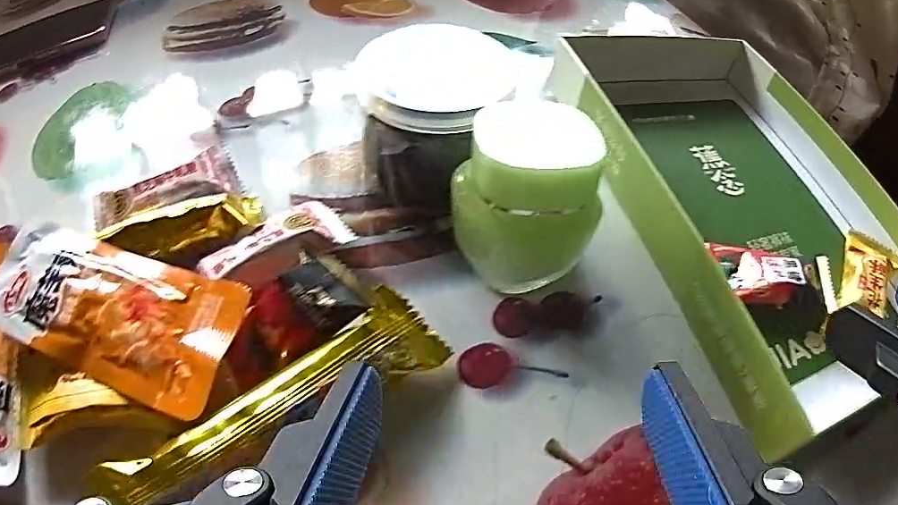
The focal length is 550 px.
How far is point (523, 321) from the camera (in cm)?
22.0
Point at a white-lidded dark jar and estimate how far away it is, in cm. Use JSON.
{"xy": [436, 89], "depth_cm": 21.4}
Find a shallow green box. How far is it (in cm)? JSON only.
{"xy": [690, 259], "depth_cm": 22.1}
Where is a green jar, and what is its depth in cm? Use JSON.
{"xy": [529, 196], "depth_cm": 18.8}
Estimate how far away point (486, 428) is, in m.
0.188
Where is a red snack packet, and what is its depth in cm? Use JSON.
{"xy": [765, 271], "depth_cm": 23.4}
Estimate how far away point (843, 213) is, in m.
0.290
